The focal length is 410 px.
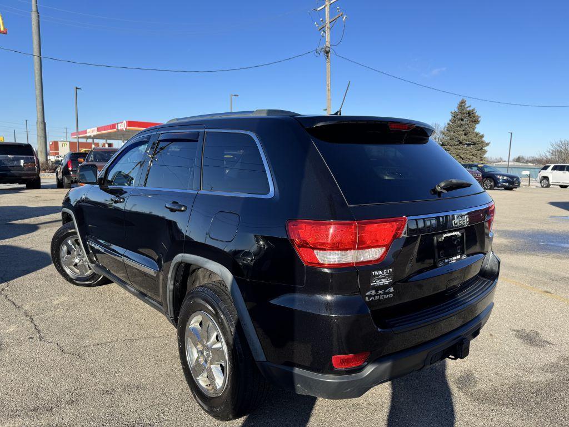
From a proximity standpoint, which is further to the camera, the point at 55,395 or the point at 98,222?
the point at 98,222

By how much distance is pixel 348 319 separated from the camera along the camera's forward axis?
1938 millimetres

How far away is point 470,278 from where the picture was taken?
2650mm

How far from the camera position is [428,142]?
2.89 m

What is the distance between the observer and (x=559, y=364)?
3129 mm

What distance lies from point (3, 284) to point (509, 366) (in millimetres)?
5232

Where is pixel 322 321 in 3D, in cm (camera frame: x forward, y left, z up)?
(195, -18, -51)

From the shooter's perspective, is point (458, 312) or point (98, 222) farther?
point (98, 222)

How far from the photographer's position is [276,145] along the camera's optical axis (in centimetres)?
234

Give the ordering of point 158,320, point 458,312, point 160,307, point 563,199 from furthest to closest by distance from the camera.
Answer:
point 563,199
point 158,320
point 160,307
point 458,312

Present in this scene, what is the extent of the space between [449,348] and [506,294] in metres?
2.84

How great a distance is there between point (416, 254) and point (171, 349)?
83.8 inches

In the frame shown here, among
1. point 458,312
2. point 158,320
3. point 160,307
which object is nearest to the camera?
point 458,312

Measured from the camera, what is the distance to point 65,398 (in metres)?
2.62

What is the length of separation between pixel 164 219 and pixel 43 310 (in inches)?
82.6

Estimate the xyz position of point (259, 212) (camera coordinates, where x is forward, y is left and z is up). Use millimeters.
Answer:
(2193, 134, 4)

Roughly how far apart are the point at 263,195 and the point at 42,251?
5650 millimetres

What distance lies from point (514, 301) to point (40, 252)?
655 centimetres

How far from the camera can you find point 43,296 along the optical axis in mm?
4410

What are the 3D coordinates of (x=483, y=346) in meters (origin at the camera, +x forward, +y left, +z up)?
(3.42, -1.64, -1.10)

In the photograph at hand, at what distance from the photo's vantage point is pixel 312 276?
1973 mm

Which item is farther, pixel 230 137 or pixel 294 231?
pixel 230 137

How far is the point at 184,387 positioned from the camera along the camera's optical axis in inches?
109
